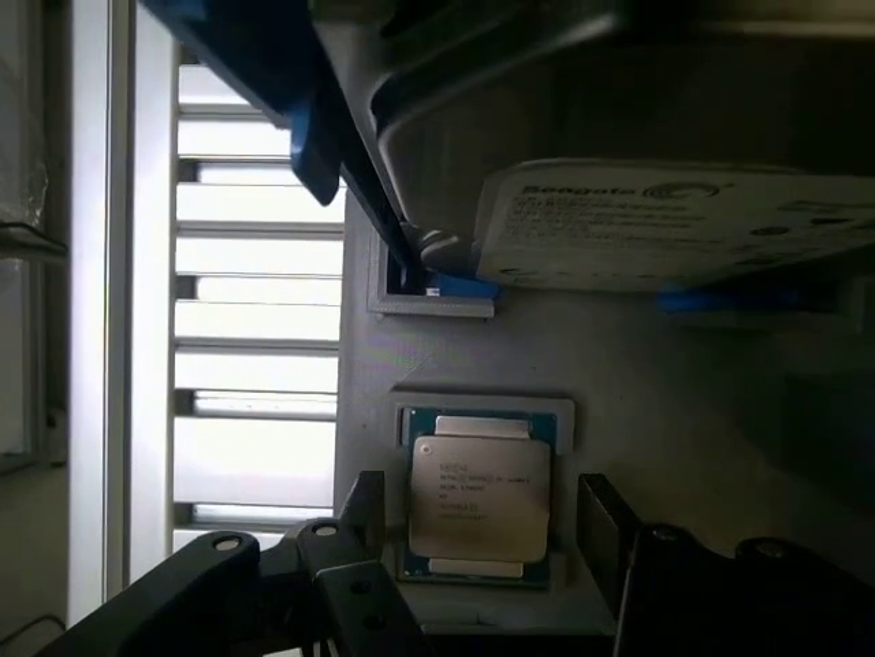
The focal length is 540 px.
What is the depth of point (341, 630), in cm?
7.1
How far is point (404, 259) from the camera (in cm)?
13.0
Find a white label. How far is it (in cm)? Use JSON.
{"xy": [566, 225], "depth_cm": 7.8}
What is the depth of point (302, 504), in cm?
18.6
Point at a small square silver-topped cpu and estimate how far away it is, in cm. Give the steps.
Position in the image: (479, 489)
Opposite edges: (410, 496), (549, 502)
Apparent span = sqrt((549 - 410)**2 + (502 - 496)**2) = 139 px
True span ~ 4.2 cm
Depth = focal length * true span / apparent span = 540 * 4.2 / 139 = 16.3 cm
